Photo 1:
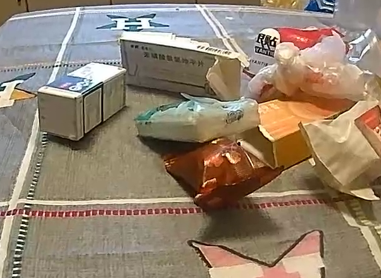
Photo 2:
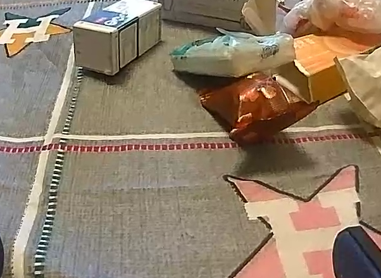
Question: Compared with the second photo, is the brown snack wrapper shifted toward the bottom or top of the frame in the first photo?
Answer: bottom

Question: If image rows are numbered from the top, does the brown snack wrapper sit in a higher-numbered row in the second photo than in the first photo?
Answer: no

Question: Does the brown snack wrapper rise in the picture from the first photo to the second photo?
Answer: yes

